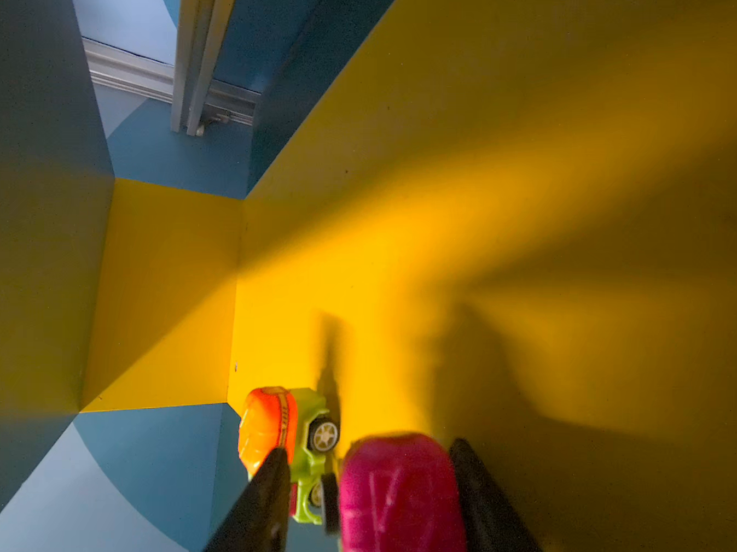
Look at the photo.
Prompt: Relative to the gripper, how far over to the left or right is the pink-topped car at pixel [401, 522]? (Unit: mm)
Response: right by 8 millimeters

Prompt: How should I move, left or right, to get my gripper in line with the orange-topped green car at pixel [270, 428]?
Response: left

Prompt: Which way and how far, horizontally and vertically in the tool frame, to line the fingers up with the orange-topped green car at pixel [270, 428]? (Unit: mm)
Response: left by 36 millimeters, down by 32 millimeters

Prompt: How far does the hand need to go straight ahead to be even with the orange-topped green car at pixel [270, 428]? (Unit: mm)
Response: 39 millimeters

